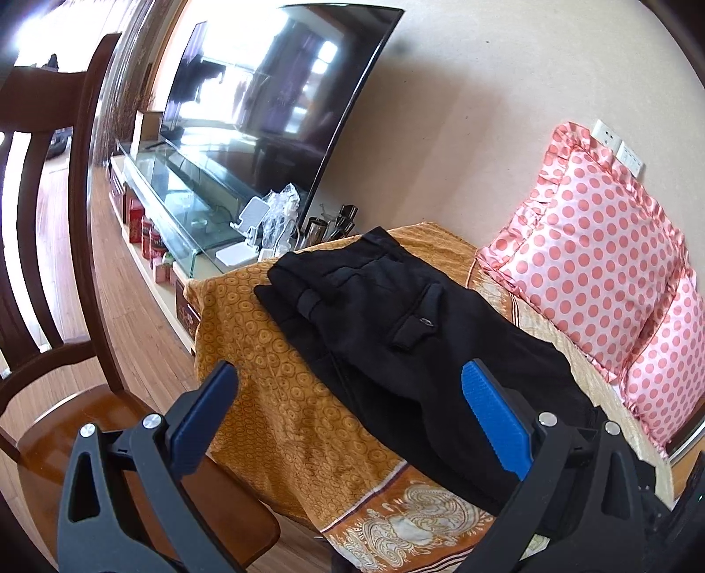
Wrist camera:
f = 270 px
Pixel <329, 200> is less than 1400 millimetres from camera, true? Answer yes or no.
Yes
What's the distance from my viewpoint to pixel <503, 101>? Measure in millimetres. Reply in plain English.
Pixel <503, 101> lies at roughly 472 millimetres from the camera.
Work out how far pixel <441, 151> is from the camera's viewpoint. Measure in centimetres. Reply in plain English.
The range from the camera to pixel <441, 151> is 60.6 centimetres.
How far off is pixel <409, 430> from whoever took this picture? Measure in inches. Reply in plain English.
The distance between the lens and pixel <409, 430> is 5.2 inches.
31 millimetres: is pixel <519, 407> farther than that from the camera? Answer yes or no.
Yes
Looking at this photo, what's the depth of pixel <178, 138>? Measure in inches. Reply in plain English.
Pixel <178, 138> appears at a camera distance of 38.1 inches.
